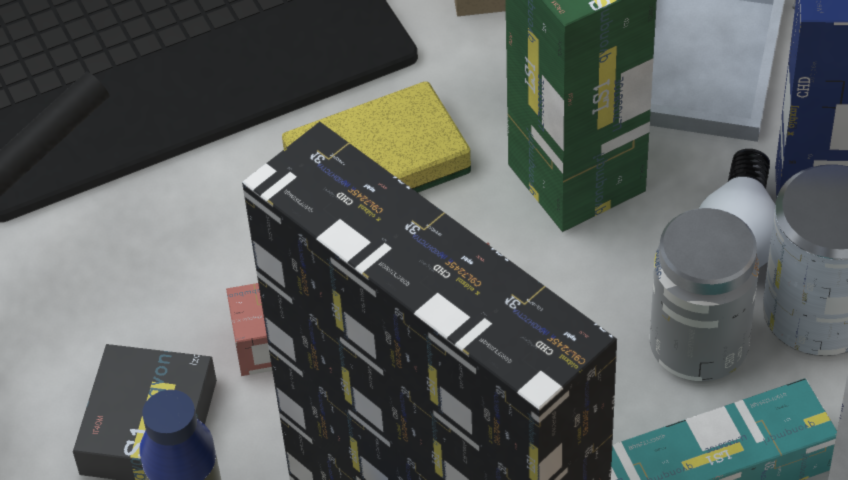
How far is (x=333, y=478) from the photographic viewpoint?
1361mm

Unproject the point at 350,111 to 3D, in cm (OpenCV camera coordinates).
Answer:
(-5.0, -8.8, 158.8)

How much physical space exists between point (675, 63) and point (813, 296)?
0.880 ft

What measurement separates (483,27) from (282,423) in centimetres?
41.7

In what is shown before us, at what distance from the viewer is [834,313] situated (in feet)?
4.713

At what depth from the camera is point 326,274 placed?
1.185 m

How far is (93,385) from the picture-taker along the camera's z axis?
1.452 meters

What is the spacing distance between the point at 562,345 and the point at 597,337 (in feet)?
0.058

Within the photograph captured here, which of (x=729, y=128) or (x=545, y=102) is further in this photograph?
(x=729, y=128)

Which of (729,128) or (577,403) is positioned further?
(729,128)

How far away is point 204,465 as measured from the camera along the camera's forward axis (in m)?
1.345

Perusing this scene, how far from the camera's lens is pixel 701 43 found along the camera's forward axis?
1644 millimetres

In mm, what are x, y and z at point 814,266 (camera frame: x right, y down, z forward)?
(237, 16, 1404)

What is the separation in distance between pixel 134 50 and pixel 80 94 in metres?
0.204

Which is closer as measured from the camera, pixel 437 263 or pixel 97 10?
pixel 437 263

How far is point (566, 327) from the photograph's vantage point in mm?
1126

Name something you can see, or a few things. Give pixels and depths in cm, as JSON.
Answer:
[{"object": "bottle", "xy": [176, 440], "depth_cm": 132.2}]

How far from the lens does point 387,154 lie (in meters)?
1.563
